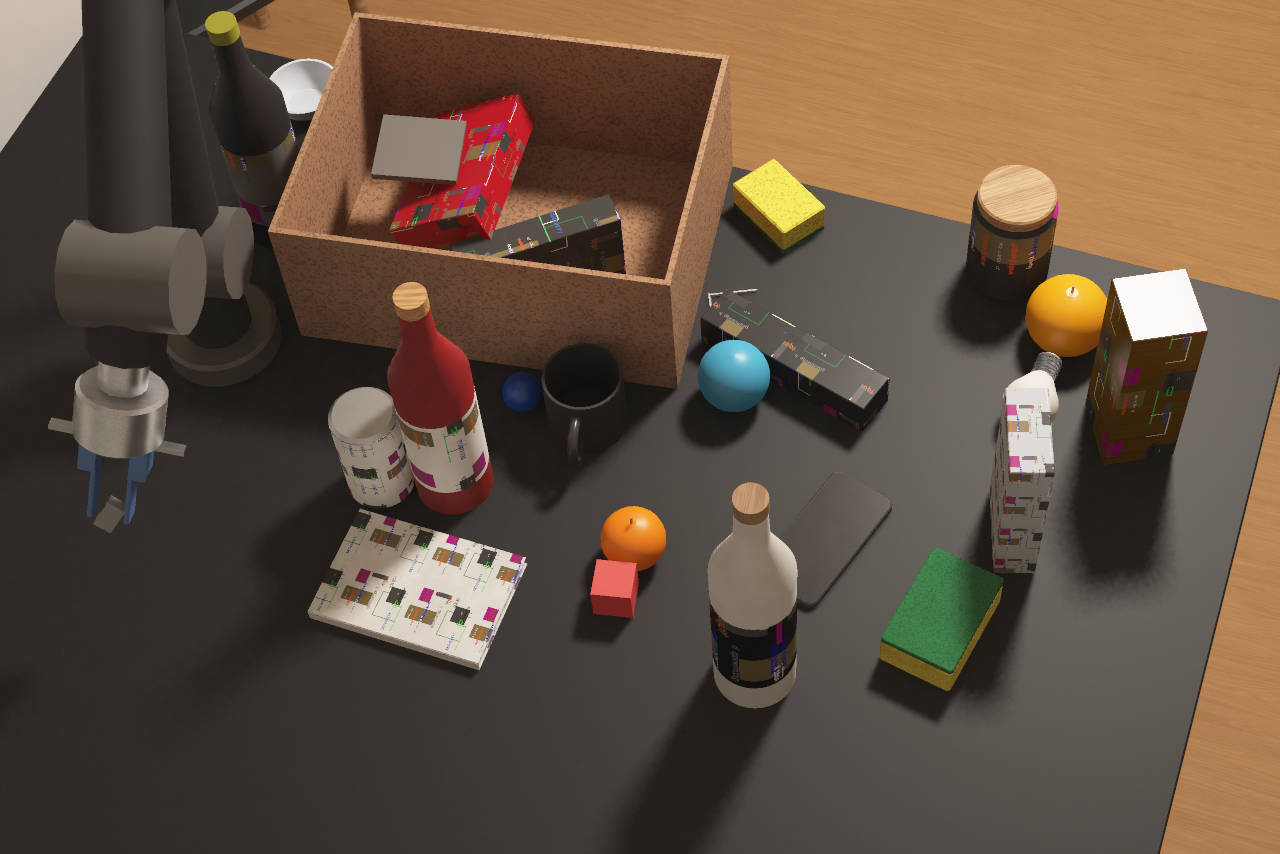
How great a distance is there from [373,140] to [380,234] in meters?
0.124

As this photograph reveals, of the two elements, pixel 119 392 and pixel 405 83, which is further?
pixel 405 83

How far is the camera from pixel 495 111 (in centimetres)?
218.4

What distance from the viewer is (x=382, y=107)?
2293 millimetres

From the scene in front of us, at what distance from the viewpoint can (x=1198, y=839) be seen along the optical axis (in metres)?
2.635

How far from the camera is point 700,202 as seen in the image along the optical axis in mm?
2070

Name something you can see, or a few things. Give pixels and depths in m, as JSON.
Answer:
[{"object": "box", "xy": [799, 360], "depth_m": 2.060}, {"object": "sponge", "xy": [778, 206], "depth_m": 2.176}]

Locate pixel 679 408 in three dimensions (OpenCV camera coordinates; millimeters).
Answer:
(40, -19, 2085)

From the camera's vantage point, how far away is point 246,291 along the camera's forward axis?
2156 mm

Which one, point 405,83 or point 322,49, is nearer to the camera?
point 405,83

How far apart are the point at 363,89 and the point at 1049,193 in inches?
28.91

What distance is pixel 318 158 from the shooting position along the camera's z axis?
2.119 metres

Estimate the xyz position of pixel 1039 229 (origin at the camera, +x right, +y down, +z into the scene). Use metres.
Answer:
(0.394, -0.195, 2.049)

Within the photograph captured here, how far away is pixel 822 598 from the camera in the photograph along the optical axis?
195.3 cm

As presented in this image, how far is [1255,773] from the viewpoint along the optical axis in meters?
2.680

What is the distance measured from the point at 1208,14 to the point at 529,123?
165.8 cm

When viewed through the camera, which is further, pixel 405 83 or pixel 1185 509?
pixel 405 83

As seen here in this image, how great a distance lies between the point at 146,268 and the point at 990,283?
0.865 metres
